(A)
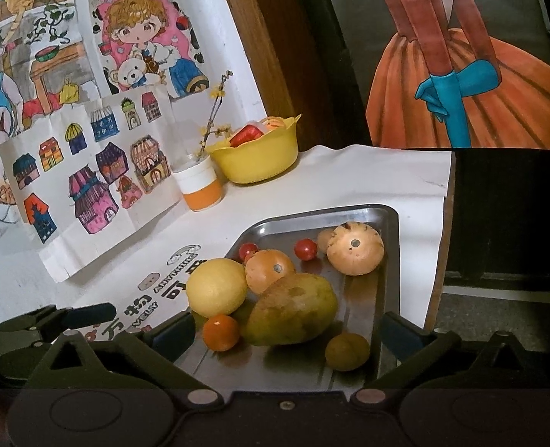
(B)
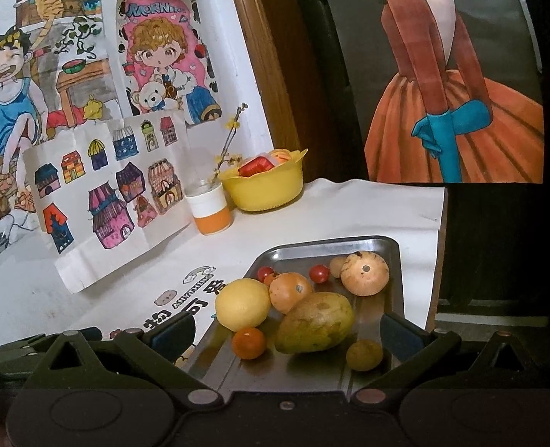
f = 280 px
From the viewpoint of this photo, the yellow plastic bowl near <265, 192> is 23.3 inches away.
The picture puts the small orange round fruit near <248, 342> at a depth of 9.9 inches.
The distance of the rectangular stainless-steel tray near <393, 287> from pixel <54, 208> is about 19.9 inches.
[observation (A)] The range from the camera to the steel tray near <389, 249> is 9.8 inches.
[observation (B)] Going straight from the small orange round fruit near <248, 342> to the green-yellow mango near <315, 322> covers 2.8 inches.
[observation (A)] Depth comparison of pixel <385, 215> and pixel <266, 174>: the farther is pixel <266, 174>.
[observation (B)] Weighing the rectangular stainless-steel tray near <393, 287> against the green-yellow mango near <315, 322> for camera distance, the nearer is the green-yellow mango.
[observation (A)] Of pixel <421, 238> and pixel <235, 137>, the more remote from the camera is pixel <235, 137>.
